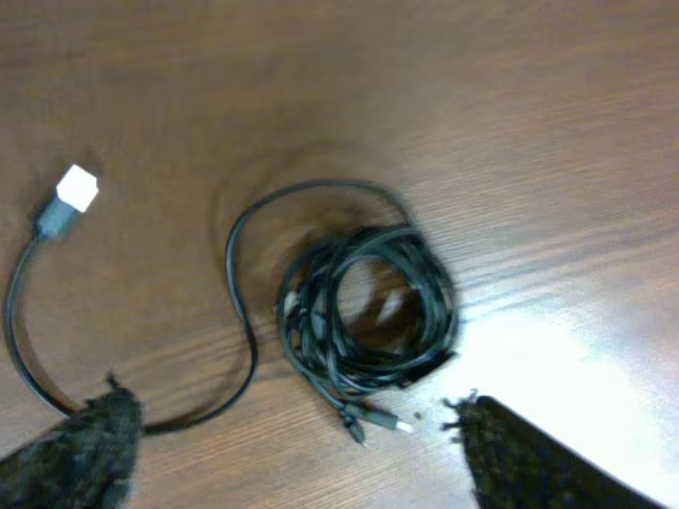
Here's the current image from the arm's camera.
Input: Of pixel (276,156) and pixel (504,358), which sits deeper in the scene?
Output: Pixel (504,358)
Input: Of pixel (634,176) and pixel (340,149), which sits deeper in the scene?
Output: Pixel (634,176)
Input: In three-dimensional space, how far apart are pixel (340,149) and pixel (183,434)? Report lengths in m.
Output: About 0.167 m
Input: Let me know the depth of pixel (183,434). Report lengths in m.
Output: About 0.224 m
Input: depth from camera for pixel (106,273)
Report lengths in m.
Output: About 0.209 m
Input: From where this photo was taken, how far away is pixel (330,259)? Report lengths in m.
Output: About 0.232 m
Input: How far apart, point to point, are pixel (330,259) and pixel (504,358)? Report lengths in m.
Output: About 0.133 m
